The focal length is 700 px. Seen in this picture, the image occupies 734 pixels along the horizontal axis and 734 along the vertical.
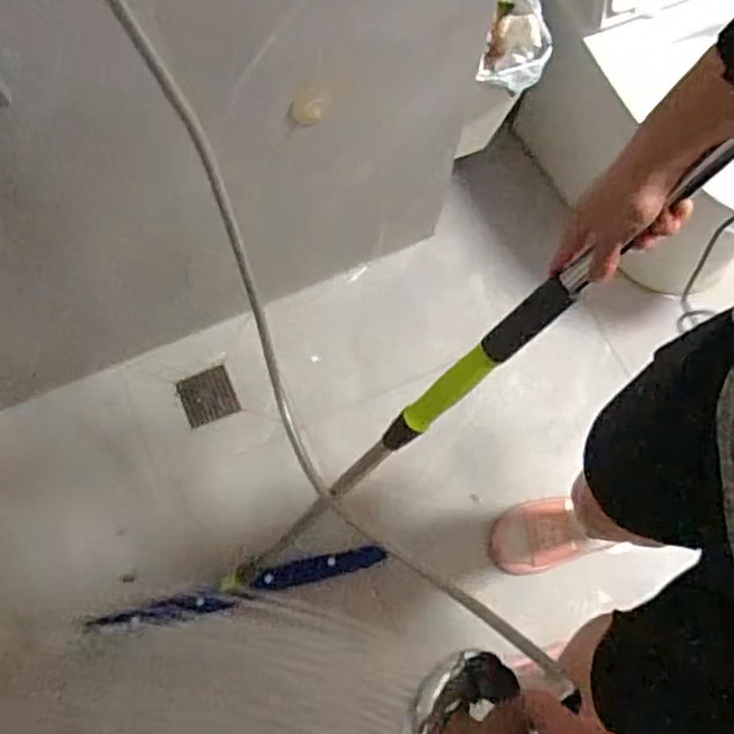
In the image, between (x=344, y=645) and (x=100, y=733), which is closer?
(x=100, y=733)

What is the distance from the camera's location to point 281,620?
1.243 m

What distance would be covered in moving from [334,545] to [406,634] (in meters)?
0.210

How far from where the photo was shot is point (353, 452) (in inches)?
55.64

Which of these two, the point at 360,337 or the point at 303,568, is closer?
the point at 303,568

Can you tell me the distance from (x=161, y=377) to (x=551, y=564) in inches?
31.89

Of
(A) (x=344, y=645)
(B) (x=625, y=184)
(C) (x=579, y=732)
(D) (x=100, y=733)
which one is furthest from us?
(A) (x=344, y=645)

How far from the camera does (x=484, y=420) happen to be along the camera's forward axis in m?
1.434

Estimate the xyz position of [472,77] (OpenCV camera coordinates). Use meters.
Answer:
(0.166, -0.457, 1.111)

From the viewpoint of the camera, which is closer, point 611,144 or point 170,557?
point 170,557

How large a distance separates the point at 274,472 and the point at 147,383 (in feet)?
0.982

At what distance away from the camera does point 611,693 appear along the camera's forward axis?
683 millimetres

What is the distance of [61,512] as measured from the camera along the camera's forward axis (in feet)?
4.079

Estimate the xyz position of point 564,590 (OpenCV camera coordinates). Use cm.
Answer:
(35.1, 39.7, 125.1)

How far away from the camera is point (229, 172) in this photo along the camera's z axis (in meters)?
1.096

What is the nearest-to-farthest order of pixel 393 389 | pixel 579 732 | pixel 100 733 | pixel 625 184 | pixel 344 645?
pixel 579 732 → pixel 625 184 → pixel 100 733 → pixel 344 645 → pixel 393 389

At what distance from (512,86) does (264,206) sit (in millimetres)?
443

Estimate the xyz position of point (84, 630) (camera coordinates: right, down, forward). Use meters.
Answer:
(-0.471, 0.439, 1.172)

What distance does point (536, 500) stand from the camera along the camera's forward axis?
133.5cm

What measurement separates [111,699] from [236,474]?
0.434 m

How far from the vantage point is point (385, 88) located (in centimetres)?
104.7

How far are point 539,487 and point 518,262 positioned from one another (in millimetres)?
502

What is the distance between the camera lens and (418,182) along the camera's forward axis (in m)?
1.312
